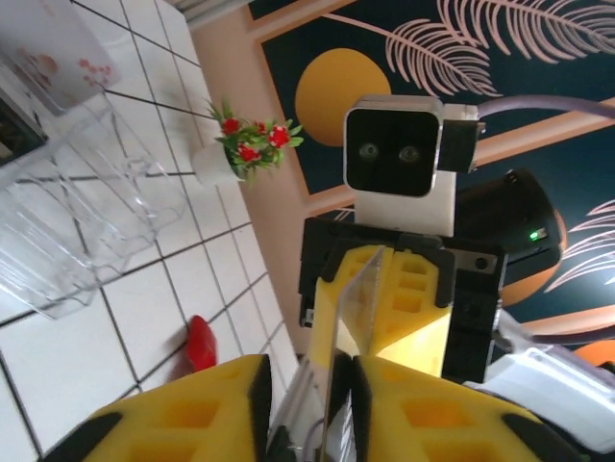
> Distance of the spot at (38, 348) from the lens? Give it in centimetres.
27.7 cm
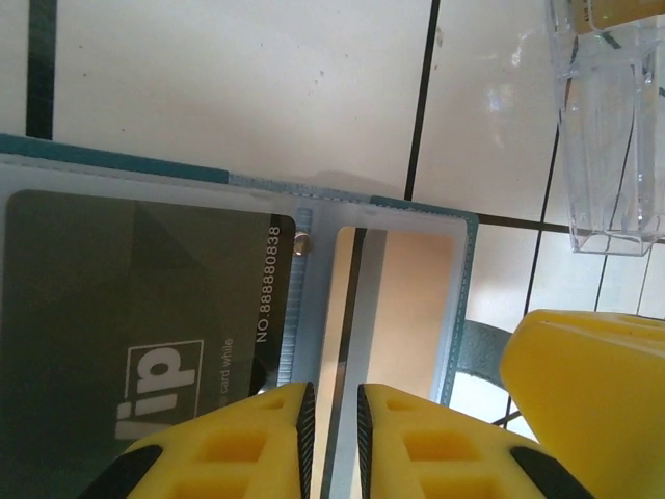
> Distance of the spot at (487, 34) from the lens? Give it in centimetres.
14.5 cm
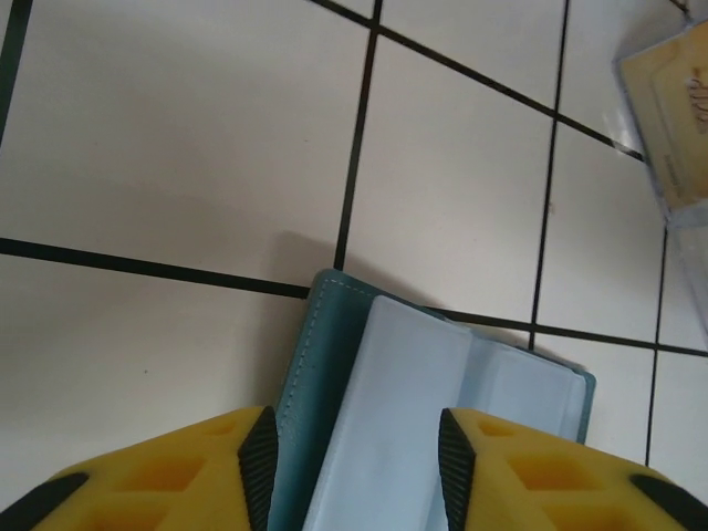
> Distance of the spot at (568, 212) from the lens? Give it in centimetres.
20.7 cm
